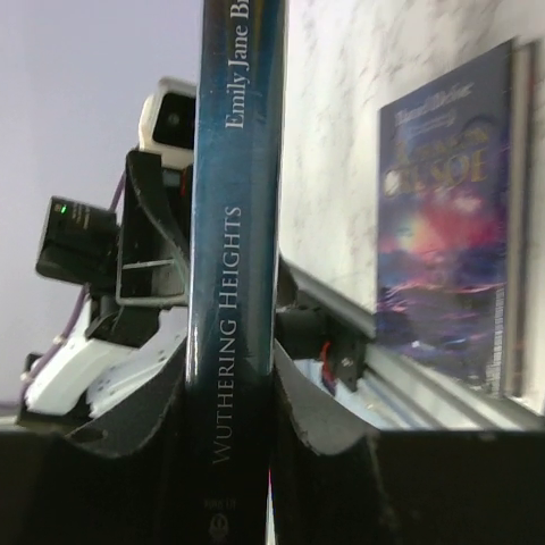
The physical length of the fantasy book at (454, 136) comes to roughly 8.4 inches.
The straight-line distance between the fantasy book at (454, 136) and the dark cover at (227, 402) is 11.1 inches.
